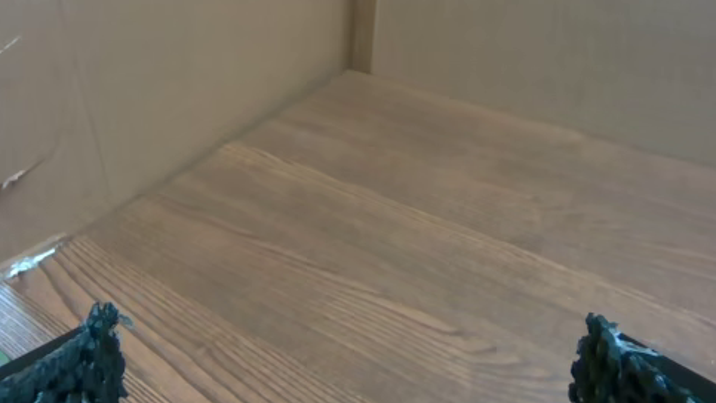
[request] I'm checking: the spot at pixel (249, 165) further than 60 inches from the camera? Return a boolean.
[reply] False
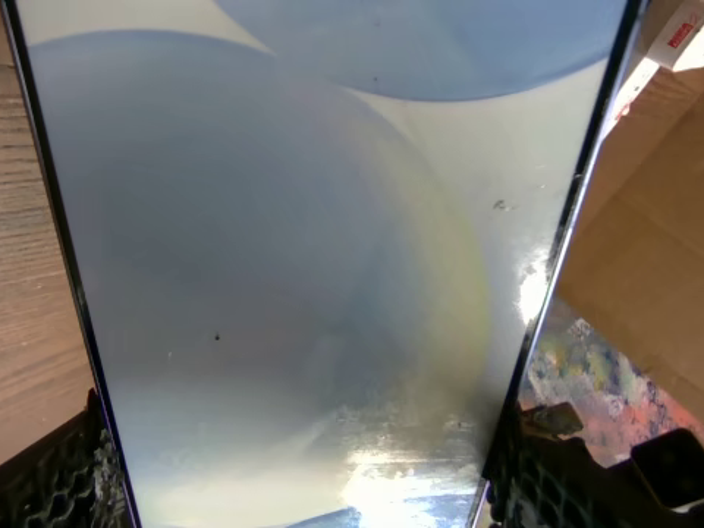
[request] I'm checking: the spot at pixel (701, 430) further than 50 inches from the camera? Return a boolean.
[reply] False
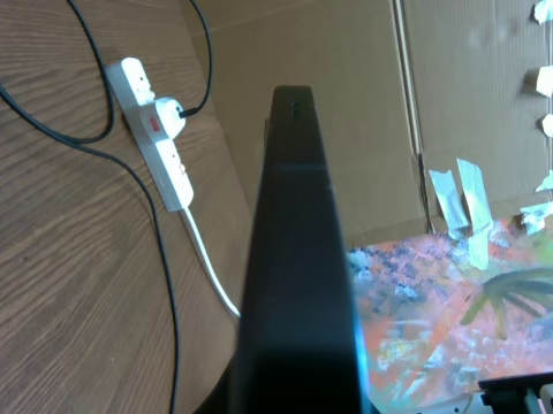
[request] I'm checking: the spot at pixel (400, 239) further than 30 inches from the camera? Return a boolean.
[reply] True
